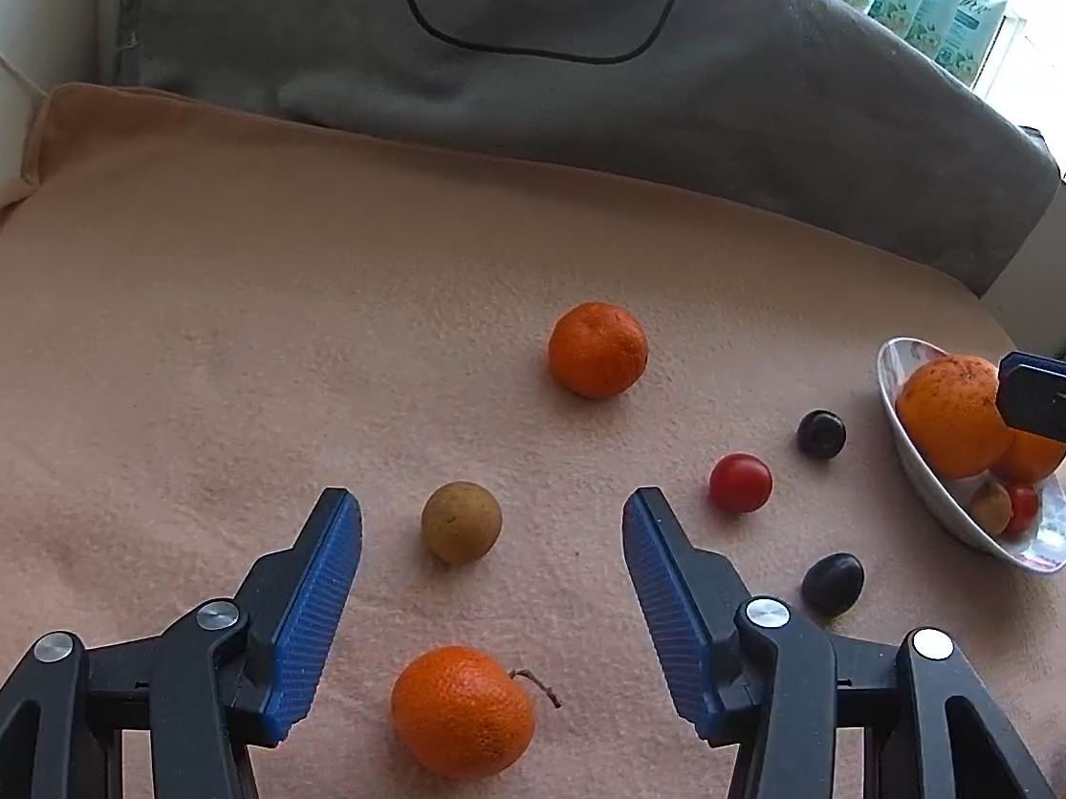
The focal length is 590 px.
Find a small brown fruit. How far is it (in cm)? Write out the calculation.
Pixel: (462, 522)
Edge pixels: (429, 554), (490, 492)
Size in pixels = √((490 - 429)² + (554 - 492)²) = 87 px
True size ≈ 2.6 cm
Depth = focal length × true size / size in pixels = 590 × 2.6 / 87 = 17.6 cm
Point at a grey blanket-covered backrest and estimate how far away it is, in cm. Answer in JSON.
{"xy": [504, 30], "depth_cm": 30.3}
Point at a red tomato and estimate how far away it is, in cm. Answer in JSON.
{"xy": [739, 483], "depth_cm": 20.8}
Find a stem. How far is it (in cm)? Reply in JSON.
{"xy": [536, 680], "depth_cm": 14.1}
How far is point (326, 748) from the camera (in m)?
0.122
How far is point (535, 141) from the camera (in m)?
0.345
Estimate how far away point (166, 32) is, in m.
0.286
